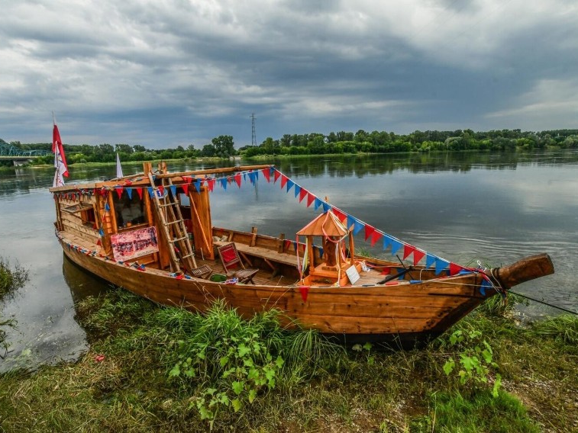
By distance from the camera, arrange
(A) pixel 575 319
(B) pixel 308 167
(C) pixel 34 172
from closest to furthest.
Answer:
(A) pixel 575 319 < (B) pixel 308 167 < (C) pixel 34 172

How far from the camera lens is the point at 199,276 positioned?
768 cm

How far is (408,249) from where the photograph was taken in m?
5.68

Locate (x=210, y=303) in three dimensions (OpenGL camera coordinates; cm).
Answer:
(-154, -169, -628)

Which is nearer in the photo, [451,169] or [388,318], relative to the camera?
[388,318]

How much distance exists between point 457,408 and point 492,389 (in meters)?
0.76

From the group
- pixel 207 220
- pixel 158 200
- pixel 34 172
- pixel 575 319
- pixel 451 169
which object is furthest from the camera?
pixel 34 172

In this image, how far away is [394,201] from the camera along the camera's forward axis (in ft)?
78.6

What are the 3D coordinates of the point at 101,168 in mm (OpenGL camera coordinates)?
(-42969, 11101, -72875)

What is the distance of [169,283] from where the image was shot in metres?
6.80

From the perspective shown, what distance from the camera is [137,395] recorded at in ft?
16.1

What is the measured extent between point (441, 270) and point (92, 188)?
821 centimetres

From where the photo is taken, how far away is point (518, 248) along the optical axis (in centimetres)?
1307

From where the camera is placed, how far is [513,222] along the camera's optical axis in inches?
682

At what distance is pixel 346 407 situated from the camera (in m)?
4.47

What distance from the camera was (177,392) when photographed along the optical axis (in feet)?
16.1

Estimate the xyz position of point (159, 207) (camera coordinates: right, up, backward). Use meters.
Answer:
(-3.18, 0.21, -7.87)

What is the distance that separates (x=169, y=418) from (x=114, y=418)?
0.75m

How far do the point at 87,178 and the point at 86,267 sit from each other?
42.9 metres

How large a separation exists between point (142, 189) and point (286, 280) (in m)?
4.38

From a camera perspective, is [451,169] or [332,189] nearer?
[332,189]

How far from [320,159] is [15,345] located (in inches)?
2958

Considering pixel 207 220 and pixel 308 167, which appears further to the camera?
pixel 308 167
